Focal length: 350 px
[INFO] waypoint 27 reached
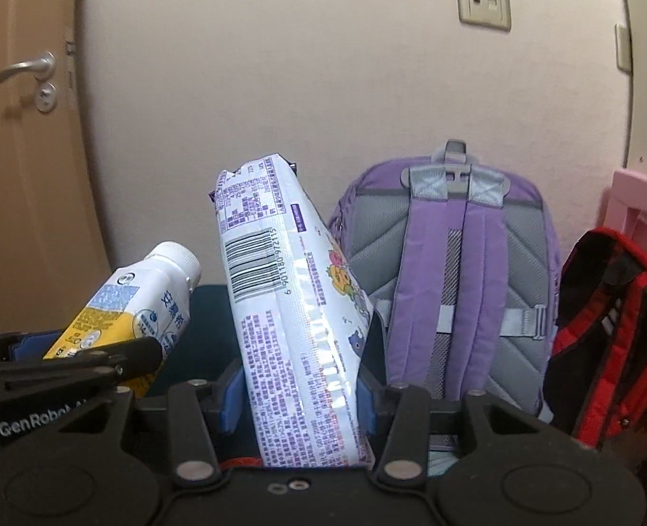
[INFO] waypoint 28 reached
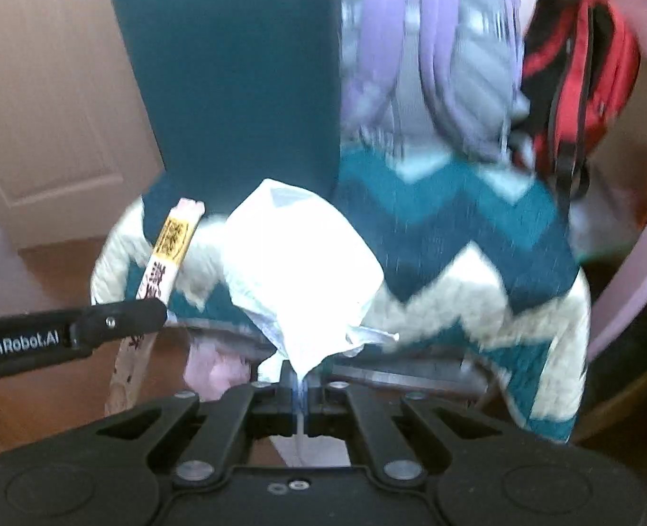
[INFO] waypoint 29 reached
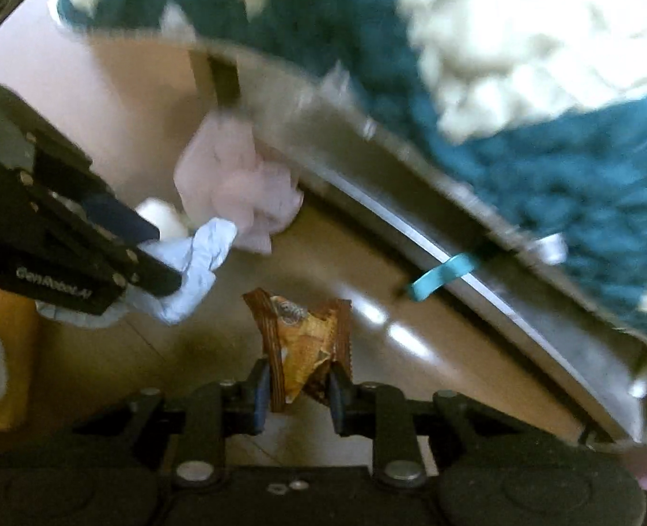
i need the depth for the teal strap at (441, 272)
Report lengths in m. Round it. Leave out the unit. 0.28
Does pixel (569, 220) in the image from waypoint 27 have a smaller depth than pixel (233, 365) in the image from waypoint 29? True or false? False
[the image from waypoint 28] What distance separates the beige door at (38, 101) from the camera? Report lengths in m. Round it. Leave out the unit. 0.62
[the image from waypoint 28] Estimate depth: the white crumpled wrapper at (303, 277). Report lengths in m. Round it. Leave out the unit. 0.13
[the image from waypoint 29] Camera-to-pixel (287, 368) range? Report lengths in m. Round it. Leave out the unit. 0.13
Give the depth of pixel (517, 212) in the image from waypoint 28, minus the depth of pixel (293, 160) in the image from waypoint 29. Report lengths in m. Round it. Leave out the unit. 0.10
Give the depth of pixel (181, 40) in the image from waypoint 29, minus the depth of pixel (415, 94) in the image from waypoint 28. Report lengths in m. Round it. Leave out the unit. -0.27
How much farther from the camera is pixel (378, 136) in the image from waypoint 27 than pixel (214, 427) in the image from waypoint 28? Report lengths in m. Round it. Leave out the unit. 0.44
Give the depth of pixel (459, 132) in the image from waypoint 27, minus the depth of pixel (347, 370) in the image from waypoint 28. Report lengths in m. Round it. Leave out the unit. -0.08
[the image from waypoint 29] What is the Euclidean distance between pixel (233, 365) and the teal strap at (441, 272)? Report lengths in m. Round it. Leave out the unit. 0.22
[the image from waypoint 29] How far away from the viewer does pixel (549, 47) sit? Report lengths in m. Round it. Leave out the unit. 0.09
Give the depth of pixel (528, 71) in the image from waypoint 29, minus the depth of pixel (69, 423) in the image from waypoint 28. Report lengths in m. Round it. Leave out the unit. -0.47
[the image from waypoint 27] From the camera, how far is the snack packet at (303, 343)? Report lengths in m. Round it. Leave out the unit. 0.12
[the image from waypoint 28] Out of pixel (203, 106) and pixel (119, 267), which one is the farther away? pixel (119, 267)
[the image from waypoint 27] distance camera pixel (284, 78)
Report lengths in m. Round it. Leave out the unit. 0.49
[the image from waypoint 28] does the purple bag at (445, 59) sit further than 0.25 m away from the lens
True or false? True
